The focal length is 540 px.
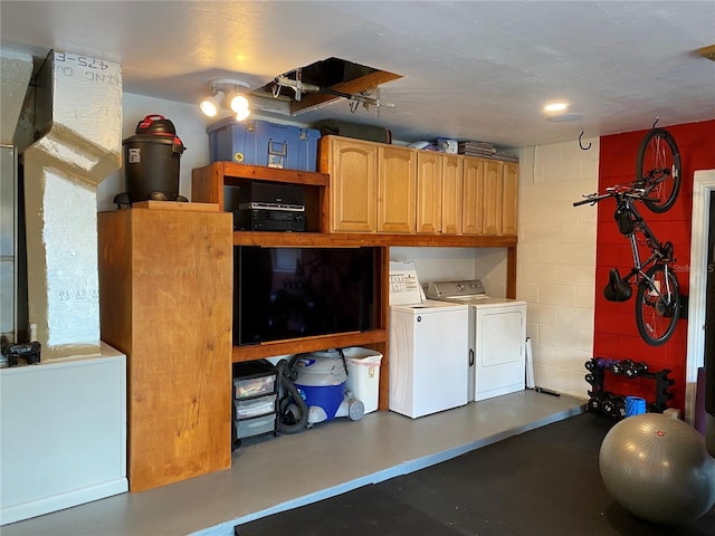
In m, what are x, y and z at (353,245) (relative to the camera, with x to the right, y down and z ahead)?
(-0.03, -0.18, 4.32)

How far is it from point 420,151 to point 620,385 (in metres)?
2.76

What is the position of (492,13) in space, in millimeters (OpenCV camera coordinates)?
(585, -1104, 2334)

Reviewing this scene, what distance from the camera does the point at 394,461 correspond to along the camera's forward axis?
355cm

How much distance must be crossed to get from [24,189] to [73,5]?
1094 millimetres

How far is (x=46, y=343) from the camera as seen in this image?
9.48ft

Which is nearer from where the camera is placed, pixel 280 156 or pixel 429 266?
pixel 280 156

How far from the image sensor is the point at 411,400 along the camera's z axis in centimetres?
443

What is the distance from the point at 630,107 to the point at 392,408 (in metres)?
2.99

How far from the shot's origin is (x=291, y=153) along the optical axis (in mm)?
4055

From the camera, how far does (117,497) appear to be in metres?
3.00

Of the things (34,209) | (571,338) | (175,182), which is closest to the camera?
(34,209)

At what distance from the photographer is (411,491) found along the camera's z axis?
10.8ft

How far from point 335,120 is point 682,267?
309cm

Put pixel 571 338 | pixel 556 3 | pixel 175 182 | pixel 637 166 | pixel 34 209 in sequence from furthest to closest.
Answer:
pixel 571 338
pixel 637 166
pixel 175 182
pixel 34 209
pixel 556 3

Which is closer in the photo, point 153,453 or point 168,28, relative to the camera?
point 168,28

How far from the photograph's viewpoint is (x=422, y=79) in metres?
3.31

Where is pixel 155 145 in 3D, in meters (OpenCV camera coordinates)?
(-1.27, -0.77, 3.38)

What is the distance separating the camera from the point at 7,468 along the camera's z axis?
2707 millimetres

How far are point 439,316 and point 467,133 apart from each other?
1.69 metres

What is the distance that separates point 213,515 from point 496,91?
3.06 m

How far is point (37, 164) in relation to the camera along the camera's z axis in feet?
9.34
